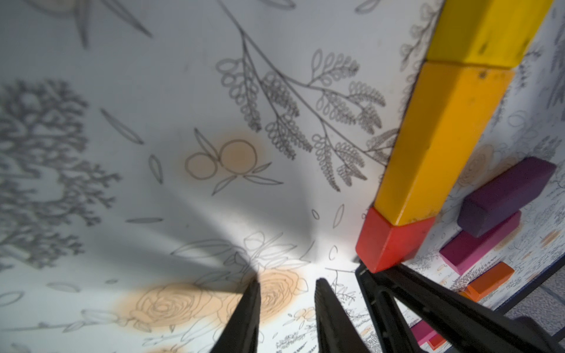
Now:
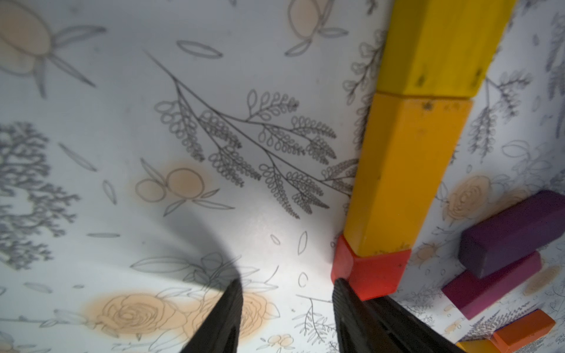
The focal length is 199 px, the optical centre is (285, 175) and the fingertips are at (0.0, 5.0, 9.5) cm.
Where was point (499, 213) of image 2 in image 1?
[493, 179]
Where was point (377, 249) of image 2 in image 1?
[411, 217]
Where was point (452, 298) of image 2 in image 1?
[447, 258]
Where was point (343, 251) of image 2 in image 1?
[374, 222]
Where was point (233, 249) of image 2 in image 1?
[276, 226]
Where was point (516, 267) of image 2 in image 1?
[503, 225]
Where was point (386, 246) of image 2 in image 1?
[418, 215]
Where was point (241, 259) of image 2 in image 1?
[282, 236]
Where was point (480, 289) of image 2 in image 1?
[474, 247]
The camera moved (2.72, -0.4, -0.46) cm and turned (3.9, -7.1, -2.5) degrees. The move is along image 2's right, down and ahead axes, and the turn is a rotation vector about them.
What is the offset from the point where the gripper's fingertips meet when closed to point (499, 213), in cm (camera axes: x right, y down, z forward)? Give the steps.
Same point in image 1: (493, 179)
Lens distortion: small
Without the rotation = (493, 179) rotated by (-3.9, 7.1, 2.5) degrees = (553, 206)
Parallax in x = 553 − 499 = 54 px
Pixels from centre = 553 − 285 = 268 px
Depth = (focal length × move right − pixels from centre × move ahead) / parallax = (199 × 2.72 − 268 × (-0.46)) / 54 = (541.28 − (-123.28)) / 54 = 664.56 / 54 = 12.3 cm
Right of the camera ≈ 13.3 cm
Down from the camera ≈ 2.2 cm
From the fingertips = (right, down, depth) − fingertips = (13.3, 2.2, 12.3) − (0.0, 5.0, 9.5) = (13.3, -2.8, 2.8) cm
Would closing now pinch that exact spot? no
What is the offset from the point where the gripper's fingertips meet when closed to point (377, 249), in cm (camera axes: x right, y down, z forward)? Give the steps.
Same point in image 1: (411, 217)
Lens distortion: small
Without the rotation = (411, 217) rotated by (-3.9, 7.1, 2.5) degrees = (449, 243)
Parallax in x = 449 − 377 = 72 px
Pixels from centre = 449 − 285 = 164 px
Depth = (focal length × move right − pixels from centre × move ahead) / parallax = (199 × 2.72 − 164 × (-0.46)) / 72 = (541.28 − (-75.44)) / 72 = 616.72 / 72 = 8.6 cm
Right of the camera ≈ 4.0 cm
Down from the camera ≈ 3.0 cm
From the fingertips = (right, down, depth) − fingertips = (4.0, 3.0, 8.6) − (0.0, 5.0, 9.5) = (4.0, -2.0, -0.9) cm
Would closing now pinch that exact spot? no
